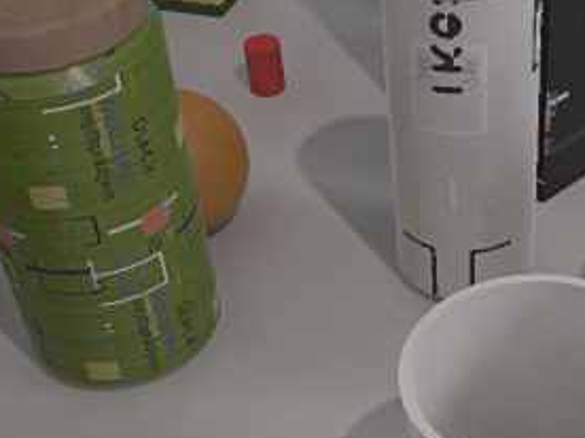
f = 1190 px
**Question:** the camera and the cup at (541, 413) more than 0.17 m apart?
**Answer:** Yes.

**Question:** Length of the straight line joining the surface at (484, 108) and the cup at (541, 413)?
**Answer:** About 0.103 m.

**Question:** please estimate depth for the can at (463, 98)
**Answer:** About 0.388 m.

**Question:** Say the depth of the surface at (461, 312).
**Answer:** About 0.327 m.

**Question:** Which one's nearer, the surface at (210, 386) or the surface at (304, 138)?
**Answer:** The surface at (210, 386).

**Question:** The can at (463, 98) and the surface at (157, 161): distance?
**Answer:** About 0.100 m.

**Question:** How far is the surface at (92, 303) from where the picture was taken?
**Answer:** About 0.403 m.

